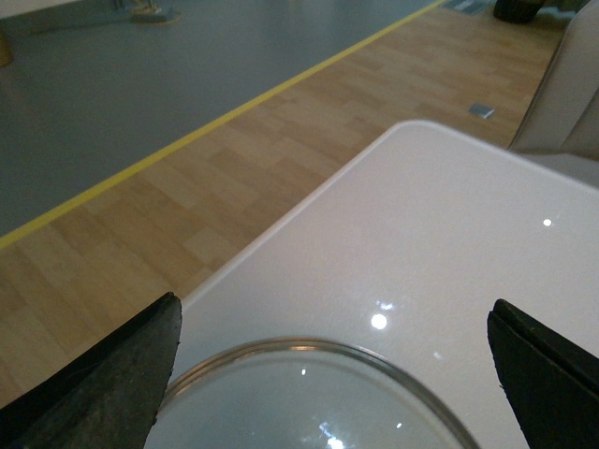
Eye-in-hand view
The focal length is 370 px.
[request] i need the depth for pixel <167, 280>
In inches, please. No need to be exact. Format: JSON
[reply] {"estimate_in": 47}
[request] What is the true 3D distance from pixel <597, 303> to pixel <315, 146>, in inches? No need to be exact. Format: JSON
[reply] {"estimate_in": 58}
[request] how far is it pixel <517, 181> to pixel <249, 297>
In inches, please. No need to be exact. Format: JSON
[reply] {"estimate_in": 13}
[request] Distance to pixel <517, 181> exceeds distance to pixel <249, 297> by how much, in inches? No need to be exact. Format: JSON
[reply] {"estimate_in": 5}
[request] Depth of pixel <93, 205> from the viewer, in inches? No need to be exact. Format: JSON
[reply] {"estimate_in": 56}
